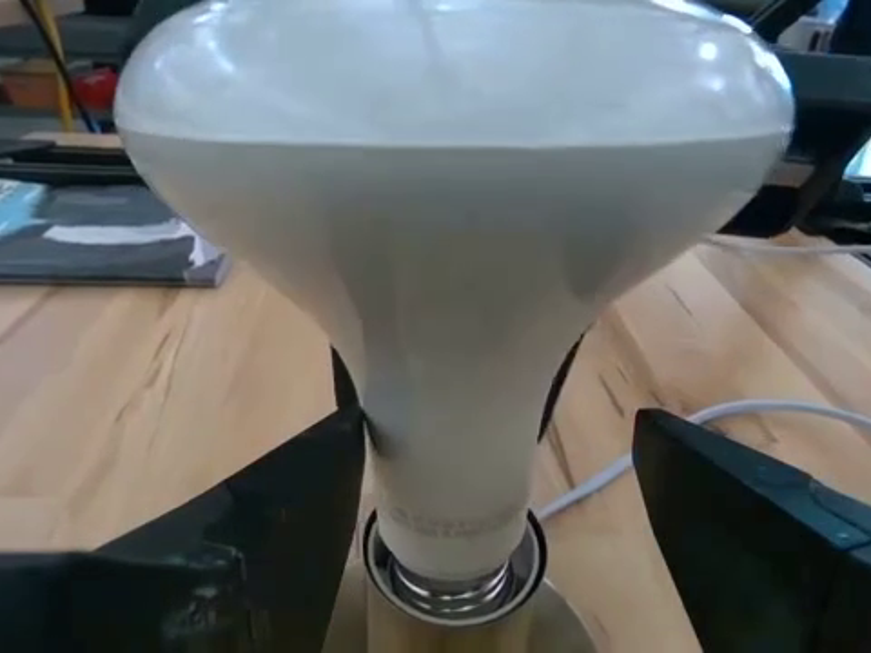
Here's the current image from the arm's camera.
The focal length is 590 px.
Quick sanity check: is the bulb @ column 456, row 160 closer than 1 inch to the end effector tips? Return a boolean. False
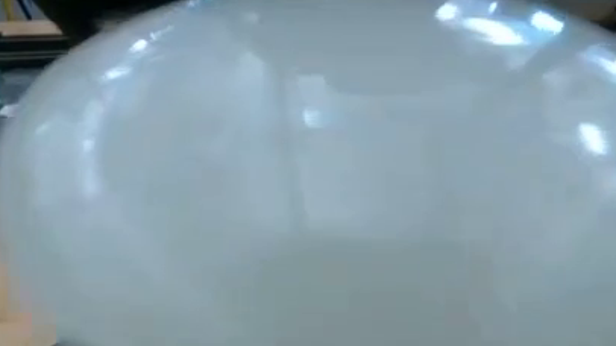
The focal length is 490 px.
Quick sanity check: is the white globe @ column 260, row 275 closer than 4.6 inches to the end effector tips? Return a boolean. True
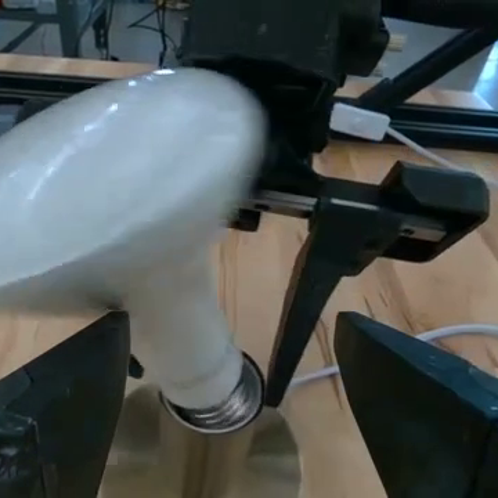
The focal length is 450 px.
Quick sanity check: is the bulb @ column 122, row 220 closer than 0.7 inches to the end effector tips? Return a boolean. False
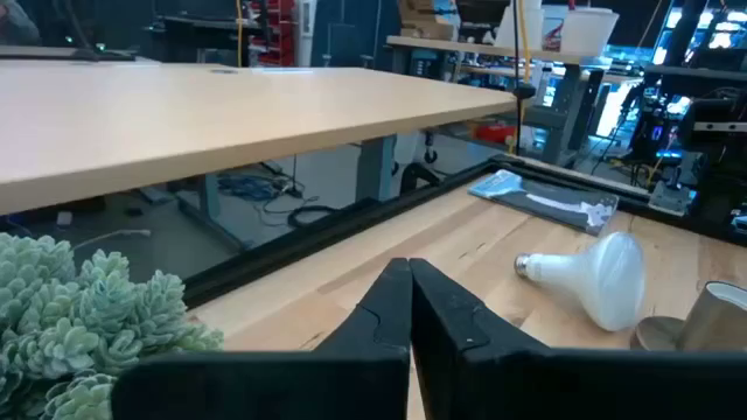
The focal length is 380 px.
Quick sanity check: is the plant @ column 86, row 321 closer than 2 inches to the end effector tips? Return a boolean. False
